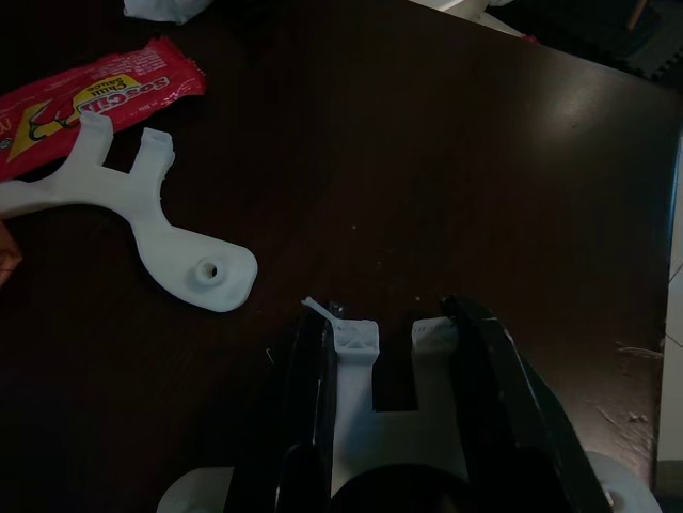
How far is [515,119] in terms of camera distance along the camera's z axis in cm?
17.1

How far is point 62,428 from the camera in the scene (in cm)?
10.7

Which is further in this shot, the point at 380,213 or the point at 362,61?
the point at 362,61

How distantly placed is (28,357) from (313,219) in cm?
8.8

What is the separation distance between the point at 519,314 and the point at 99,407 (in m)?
0.11

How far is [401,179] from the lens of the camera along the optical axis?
15.3 cm

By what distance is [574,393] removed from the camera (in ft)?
0.39

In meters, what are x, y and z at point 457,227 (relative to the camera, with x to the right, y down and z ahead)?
(0.036, -0.009, 0.138)

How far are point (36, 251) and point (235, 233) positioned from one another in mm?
58

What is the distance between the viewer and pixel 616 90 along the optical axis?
18.3 cm

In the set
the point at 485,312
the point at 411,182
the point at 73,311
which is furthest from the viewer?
the point at 411,182

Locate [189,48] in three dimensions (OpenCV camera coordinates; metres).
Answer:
(-0.063, -0.084, 0.176)

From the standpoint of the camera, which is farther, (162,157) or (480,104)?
(480,104)

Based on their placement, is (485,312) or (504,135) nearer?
(485,312)

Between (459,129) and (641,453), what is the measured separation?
0.12m

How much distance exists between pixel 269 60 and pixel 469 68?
3.32 inches

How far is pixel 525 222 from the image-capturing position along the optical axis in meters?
0.14

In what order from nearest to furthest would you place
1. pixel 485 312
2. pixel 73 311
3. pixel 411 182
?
pixel 485 312 < pixel 73 311 < pixel 411 182

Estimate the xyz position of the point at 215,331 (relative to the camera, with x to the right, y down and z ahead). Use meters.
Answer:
(-0.036, 0.022, 0.122)

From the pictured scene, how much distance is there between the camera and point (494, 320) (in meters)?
0.09

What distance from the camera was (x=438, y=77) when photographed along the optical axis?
181mm

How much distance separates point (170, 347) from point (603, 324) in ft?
0.41

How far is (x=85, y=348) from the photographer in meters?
0.12
